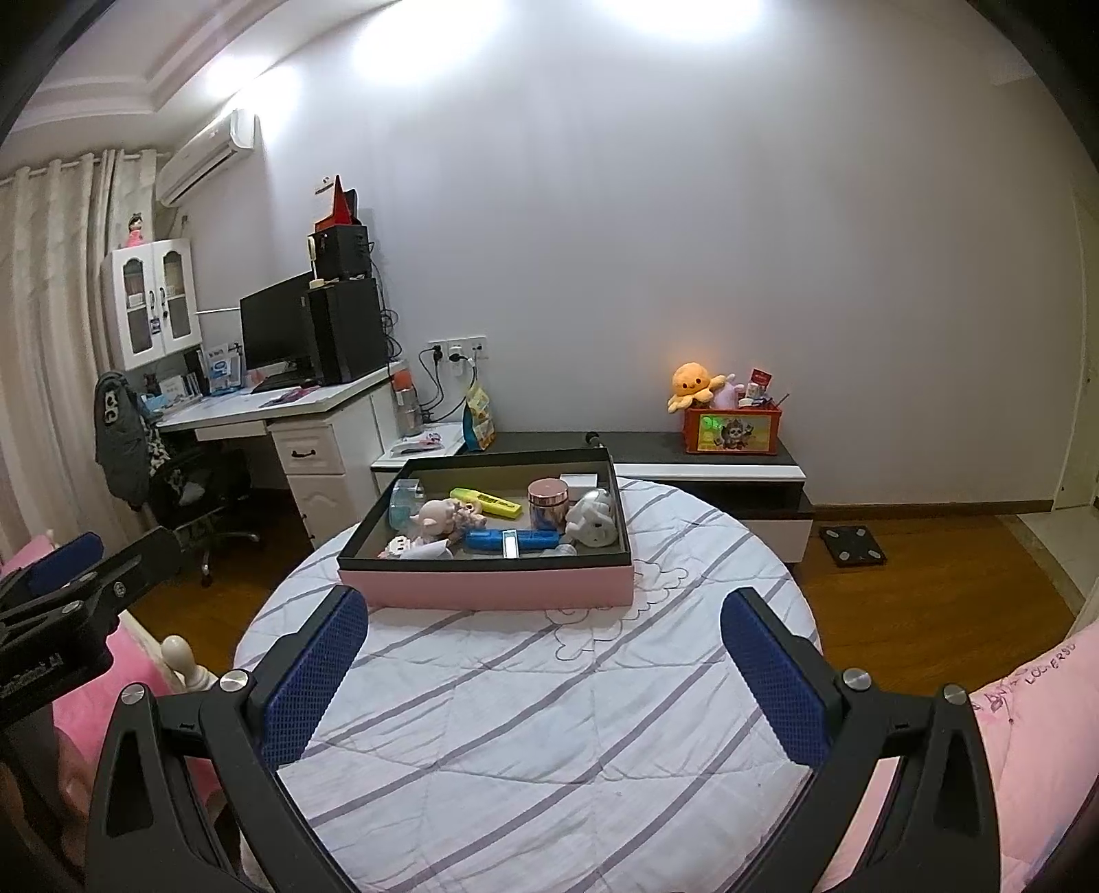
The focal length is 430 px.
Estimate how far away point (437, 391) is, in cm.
165.0
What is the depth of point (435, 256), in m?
1.423
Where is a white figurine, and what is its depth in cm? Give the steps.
Position in the image: (589, 522)
Edges: (566, 524), (613, 515)
Size in pixels = sqrt((613 - 566)**2 + (524 - 515)**2) = 48 px
True size ~ 5.0 cm
Depth = focal length * true size / size in pixels = 430 * 5.0 / 48 = 44.8 cm
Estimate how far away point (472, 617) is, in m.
0.365
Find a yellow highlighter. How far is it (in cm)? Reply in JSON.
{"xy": [498, 507], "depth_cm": 50.9}
